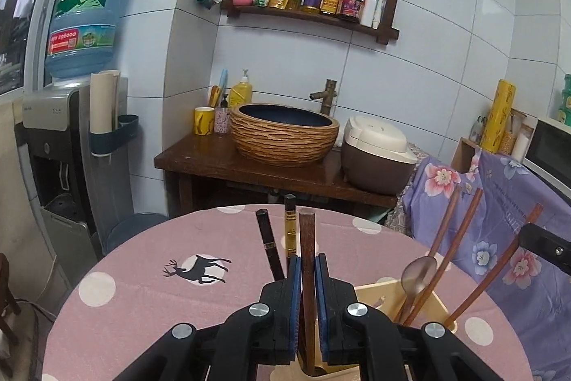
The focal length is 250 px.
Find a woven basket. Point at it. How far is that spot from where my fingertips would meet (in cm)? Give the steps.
Where the fingertips would meet: pixel (307, 263), depth ≈ 13.1 cm
Woven basket: pixel (272, 142), depth ≈ 70.6 cm
Forward = object depth - fingertip depth = 70.6 - 13.1 = 57.5 cm
Right of the fingertips ≈ -10.4 cm
Down from the fingertips ≈ -19.6 cm
Straight-line distance = sqrt(forward^2 + right^2 + down^2) = sqrt(57.5^2 + (-10.4)^2 + (-19.6)^2) = 61.6 cm
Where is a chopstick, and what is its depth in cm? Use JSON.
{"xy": [493, 271], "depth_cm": 14.9}
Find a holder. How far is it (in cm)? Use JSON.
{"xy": [103, 142], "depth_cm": 49.4}
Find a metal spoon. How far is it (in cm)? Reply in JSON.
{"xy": [417, 274], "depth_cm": 19.7}
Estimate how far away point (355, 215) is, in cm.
80.4
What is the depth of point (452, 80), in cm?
97.8
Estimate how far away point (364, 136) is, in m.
0.66
